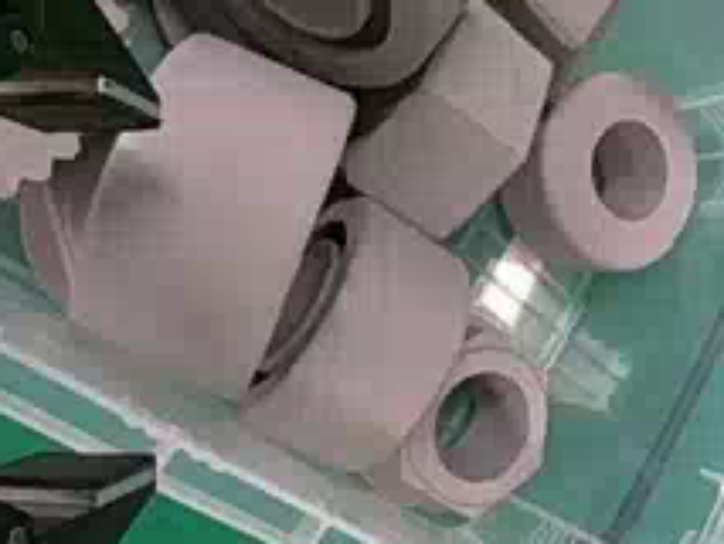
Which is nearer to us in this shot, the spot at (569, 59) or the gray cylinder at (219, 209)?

gray cylinder at (219, 209)

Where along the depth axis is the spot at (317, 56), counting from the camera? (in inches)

10.1

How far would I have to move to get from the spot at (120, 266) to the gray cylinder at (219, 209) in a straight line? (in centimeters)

3.1

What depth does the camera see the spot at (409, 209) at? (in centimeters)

29.7

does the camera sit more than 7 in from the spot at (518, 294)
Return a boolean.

true

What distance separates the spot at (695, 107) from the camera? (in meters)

0.356

